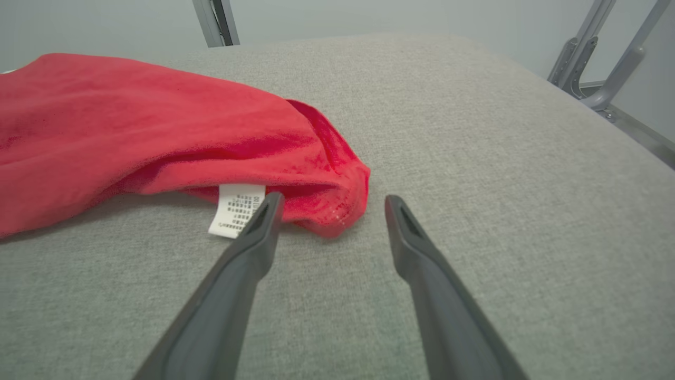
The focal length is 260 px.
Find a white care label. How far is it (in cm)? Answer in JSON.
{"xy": [235, 209], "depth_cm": 13.1}
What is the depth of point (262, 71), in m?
0.26
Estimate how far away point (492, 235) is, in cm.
13.6
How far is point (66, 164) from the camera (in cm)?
12.3
